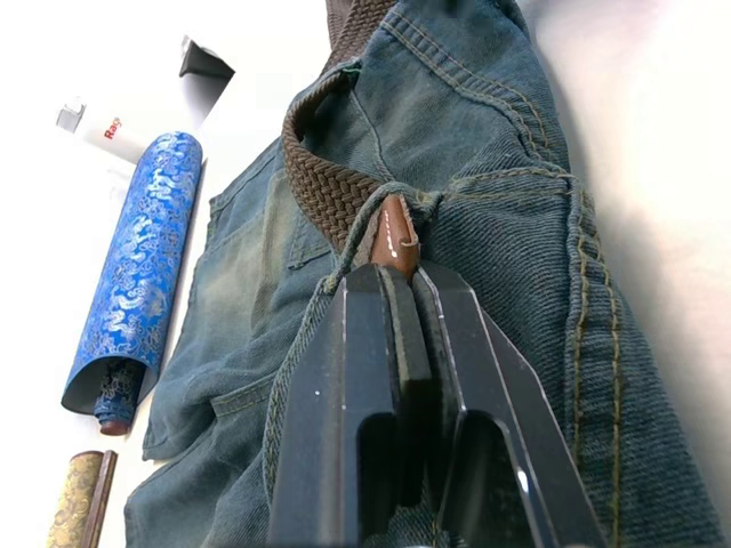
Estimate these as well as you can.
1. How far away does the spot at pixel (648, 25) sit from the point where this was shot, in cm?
Approx. 14.4 cm
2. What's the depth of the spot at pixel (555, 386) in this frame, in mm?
Approx. 81 mm
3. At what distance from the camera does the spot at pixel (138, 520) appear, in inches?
Approx. 13.0 in
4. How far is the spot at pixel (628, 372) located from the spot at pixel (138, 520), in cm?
Approx. 36.7 cm
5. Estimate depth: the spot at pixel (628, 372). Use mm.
Approx. 85 mm
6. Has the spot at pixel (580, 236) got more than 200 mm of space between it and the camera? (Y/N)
N
